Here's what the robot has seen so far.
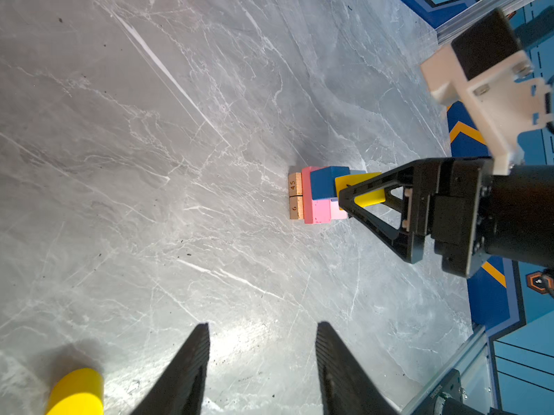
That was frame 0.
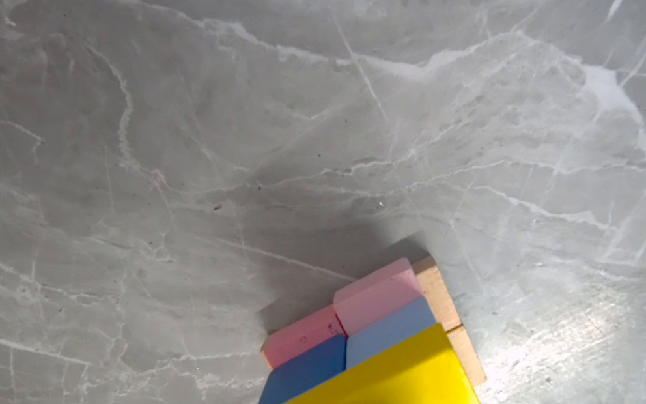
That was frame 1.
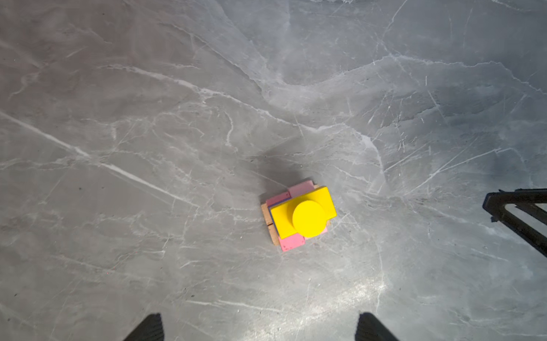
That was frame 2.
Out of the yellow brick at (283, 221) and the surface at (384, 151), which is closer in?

the yellow brick at (283, 221)

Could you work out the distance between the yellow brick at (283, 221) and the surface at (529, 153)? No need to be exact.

35 centimetres

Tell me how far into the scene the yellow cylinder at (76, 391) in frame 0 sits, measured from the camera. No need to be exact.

13 centimetres

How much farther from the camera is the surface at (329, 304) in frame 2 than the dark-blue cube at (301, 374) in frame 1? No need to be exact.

19 centimetres

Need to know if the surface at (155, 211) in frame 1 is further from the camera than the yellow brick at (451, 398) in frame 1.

yes

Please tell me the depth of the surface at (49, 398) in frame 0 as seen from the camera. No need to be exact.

14 centimetres

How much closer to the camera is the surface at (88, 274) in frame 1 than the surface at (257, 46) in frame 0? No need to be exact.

8 centimetres

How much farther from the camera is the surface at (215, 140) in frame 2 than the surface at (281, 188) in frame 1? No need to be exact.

14 centimetres

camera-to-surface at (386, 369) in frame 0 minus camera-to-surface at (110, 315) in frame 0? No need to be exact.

20 centimetres

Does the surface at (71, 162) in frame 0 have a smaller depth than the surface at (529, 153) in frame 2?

yes

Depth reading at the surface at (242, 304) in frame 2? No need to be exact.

31 centimetres

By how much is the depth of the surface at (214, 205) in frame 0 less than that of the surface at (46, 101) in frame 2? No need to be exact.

8 centimetres

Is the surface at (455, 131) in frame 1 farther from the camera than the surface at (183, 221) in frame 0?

no

